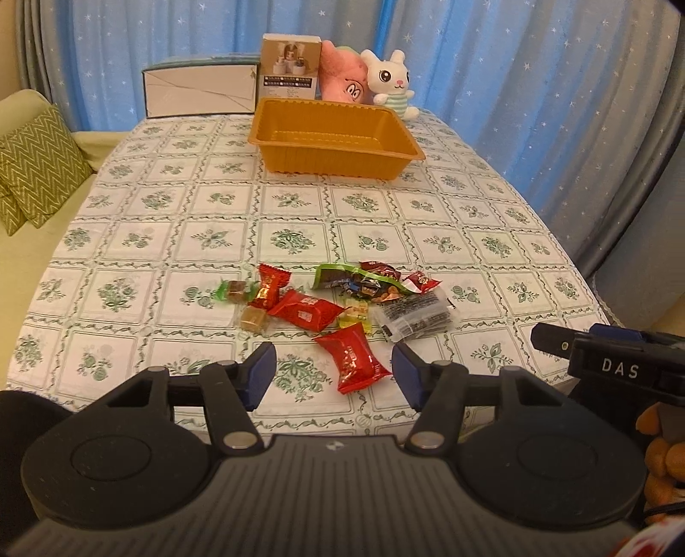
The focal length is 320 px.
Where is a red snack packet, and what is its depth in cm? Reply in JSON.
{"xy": [358, 364], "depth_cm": 25.8}
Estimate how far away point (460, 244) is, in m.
0.43
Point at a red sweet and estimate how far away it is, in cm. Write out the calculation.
Location: (272, 279)
Opposite edges: (264, 309), (275, 268)
Span in pixels = sqrt((275 - 264)^2 + (309 - 268)^2) = 42 px
Actual span ≈ 4.4 cm
Distance = focal length * actual span / span in pixels = 320 * 4.4 / 42 = 33.5 cm
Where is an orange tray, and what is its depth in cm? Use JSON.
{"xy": [343, 148], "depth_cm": 44.3}
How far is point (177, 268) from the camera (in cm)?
33.3
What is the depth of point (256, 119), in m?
0.47
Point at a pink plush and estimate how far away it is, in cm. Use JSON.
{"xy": [343, 70], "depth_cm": 64.7}
